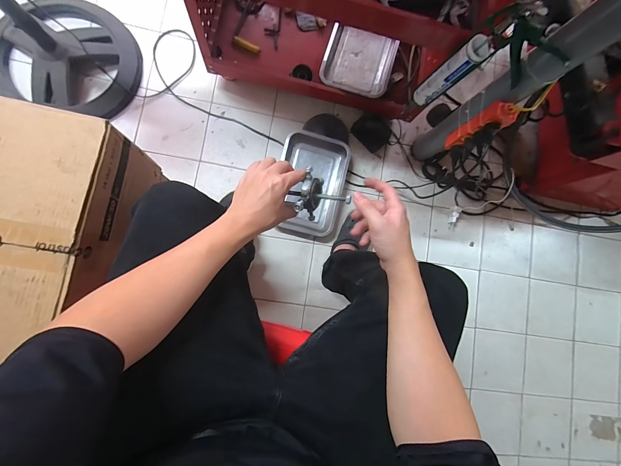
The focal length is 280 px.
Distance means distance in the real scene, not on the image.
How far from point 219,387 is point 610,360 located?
4.922 feet

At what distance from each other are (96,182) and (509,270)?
4.036 ft

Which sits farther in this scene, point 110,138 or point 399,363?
point 110,138

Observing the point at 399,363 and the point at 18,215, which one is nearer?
the point at 399,363

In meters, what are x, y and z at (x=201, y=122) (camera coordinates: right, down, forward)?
(-0.360, -0.364, 0.920)

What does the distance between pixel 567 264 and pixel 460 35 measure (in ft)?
3.21

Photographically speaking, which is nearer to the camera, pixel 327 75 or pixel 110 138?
pixel 110 138

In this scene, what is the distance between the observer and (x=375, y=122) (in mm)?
943

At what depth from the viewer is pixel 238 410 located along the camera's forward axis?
354mm

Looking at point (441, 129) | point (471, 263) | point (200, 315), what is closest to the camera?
point (200, 315)

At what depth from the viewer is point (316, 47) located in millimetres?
898

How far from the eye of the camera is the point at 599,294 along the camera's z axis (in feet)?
3.57

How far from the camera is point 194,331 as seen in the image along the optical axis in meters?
0.35

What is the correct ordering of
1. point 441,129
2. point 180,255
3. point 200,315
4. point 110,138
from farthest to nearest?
point 441,129
point 110,138
point 200,315
point 180,255

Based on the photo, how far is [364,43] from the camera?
37.54 inches

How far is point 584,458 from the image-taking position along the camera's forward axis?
1.02m

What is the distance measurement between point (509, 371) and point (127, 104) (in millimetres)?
1575

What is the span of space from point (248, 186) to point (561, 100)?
0.85 m

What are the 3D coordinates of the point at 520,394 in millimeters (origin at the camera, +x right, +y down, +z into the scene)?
(746, 575, 993)

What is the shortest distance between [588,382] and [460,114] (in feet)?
3.70

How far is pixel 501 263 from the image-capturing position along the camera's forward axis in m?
1.02

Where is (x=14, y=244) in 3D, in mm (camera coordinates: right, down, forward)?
(-403, 16, 381)

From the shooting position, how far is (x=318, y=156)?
36.99 inches
